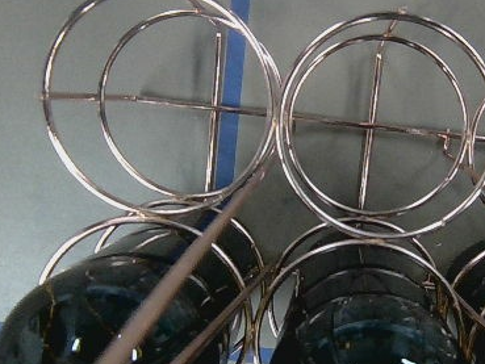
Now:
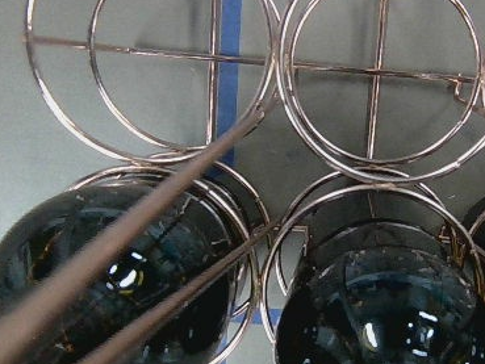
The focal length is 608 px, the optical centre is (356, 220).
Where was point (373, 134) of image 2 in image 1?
[365, 183]
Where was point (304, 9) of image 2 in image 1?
[303, 72]
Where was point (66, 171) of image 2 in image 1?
[68, 210]
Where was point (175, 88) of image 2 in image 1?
[178, 135]
